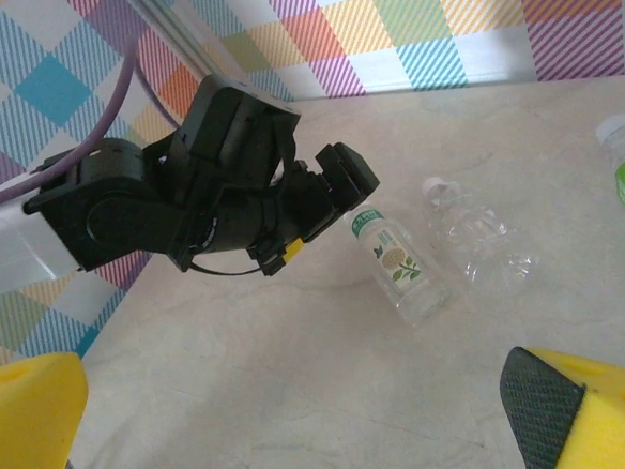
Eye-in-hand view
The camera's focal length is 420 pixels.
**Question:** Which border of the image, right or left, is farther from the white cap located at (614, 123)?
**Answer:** left

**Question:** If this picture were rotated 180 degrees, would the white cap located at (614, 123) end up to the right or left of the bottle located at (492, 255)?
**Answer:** left

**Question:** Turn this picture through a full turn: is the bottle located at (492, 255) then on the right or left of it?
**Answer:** right

